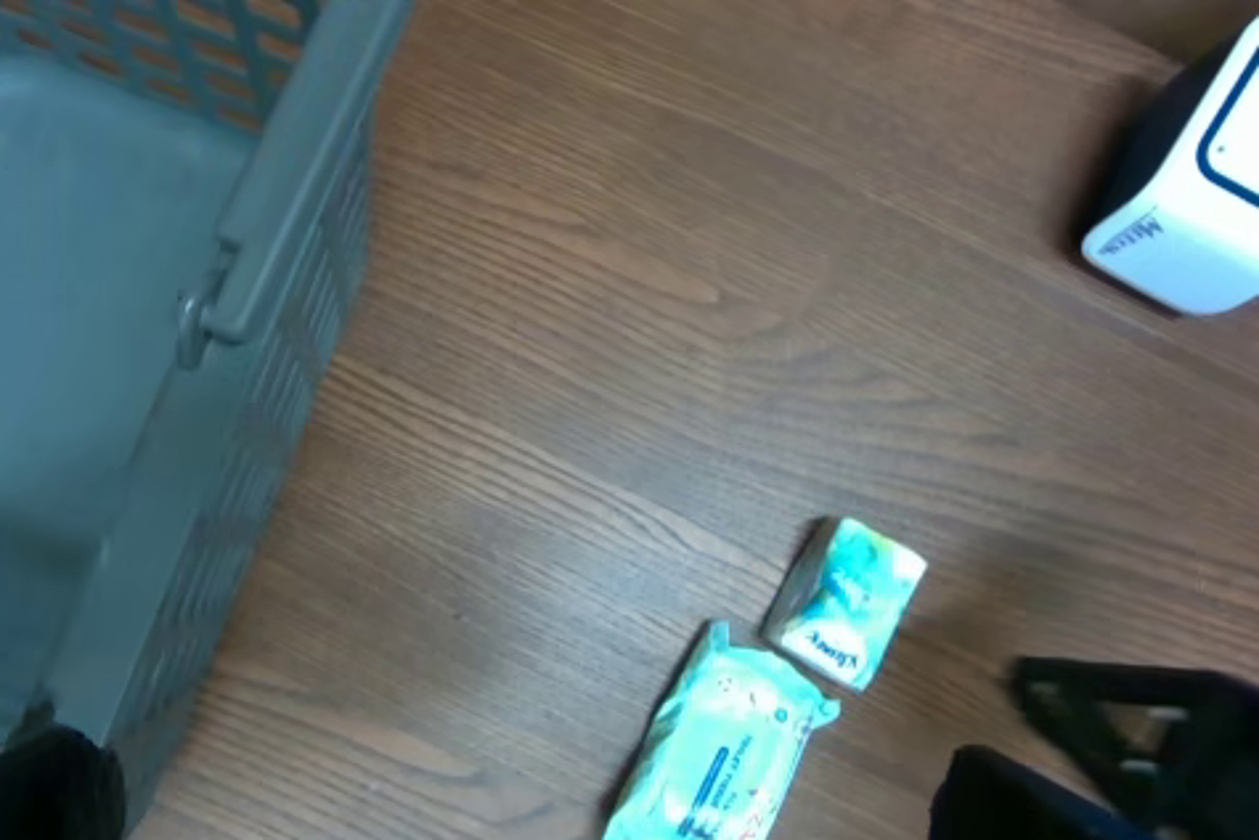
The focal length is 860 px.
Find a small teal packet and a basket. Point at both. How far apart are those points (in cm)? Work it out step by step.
Small teal packet: at (743, 711), depth ≈ 42.8 cm
Basket: at (19, 197), depth ≈ 42.4 cm
Offset in the image plane ≈ 44.1 cm
Depth offset = 42.8 − 42.4 = 0.4 cm
Total distance = √(offset in the image plane² + depth offset²) = √(44.1² + 0.4²) = 44.1 cm
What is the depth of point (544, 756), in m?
0.439
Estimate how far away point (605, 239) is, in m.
0.467
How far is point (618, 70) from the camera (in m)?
0.477
